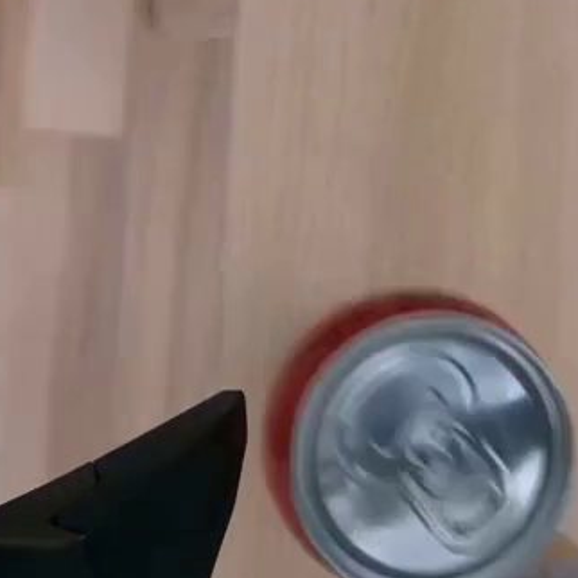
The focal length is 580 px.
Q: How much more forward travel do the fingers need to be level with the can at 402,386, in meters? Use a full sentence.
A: Depth-wise, along the approach, the can at 402,386 lies in front of the fingers by 0.071 m.
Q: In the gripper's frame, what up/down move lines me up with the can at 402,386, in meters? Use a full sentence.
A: For the arm to point straight at the can at 402,386, its up/down shift in the end effector's frame is 0.034 m down.
